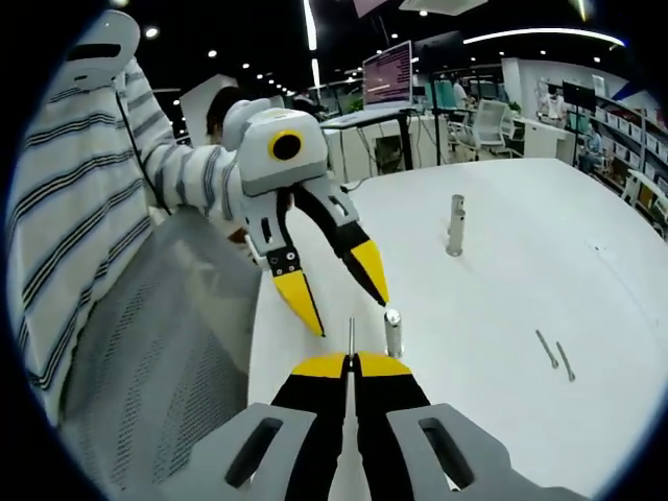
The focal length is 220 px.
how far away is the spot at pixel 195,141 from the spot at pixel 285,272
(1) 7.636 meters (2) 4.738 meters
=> (2)
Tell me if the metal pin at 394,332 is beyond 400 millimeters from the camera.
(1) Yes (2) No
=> (2)
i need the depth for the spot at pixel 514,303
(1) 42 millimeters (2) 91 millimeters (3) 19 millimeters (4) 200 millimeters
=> (4)
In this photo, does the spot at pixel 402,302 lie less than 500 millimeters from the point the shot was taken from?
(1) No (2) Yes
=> (2)
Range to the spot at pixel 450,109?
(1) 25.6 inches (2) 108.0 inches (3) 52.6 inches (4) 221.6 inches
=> (3)
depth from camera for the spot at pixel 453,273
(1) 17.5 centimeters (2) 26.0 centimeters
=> (2)
